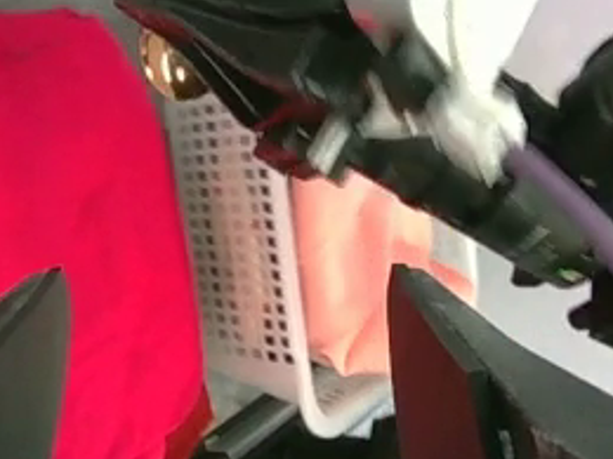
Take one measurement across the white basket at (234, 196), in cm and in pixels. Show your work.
Real size ~ 23.0 cm
Edges: (165, 112), (329, 436)
Size in the image = sqrt((329 - 165)**2 + (436 - 112)**2) = 363 px
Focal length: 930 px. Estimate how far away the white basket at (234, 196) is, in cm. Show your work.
Distance from the camera = focal length * real size / size in the image = 930 * 23.0 / 363 = 58.9 cm
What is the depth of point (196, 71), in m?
0.383
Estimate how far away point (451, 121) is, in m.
0.252
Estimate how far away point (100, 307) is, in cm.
50.6
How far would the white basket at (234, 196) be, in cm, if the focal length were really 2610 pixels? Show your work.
Distance from the camera = focal length * real size / size in the image = 2610 * 23.0 / 363 = 165.4 cm
